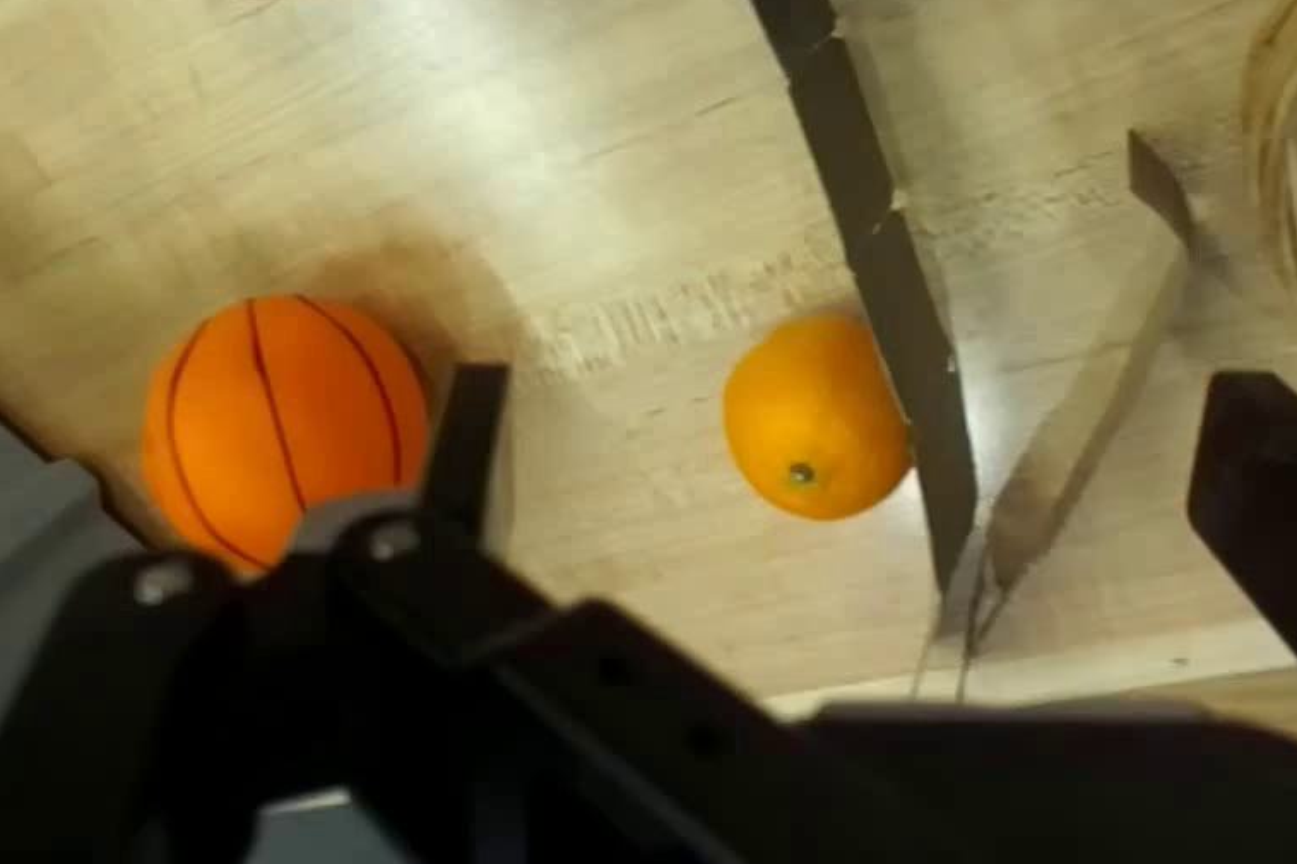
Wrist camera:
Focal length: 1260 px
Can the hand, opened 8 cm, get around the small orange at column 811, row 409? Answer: Yep.
